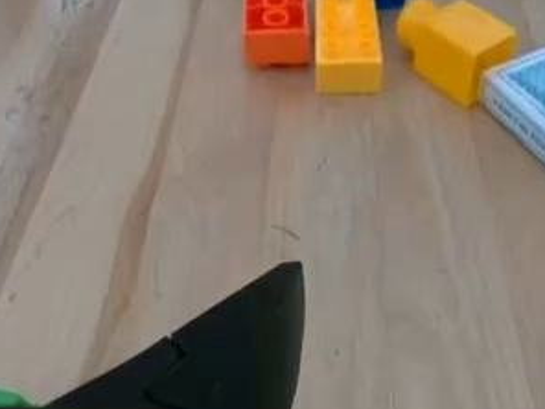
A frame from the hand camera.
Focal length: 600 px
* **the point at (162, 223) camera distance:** 25cm
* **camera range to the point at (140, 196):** 26cm
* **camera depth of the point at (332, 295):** 22cm
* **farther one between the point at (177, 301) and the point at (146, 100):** The point at (146, 100)
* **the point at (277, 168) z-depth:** 27cm
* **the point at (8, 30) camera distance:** 35cm
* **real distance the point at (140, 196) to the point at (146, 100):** 6cm
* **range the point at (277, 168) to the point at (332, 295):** 7cm
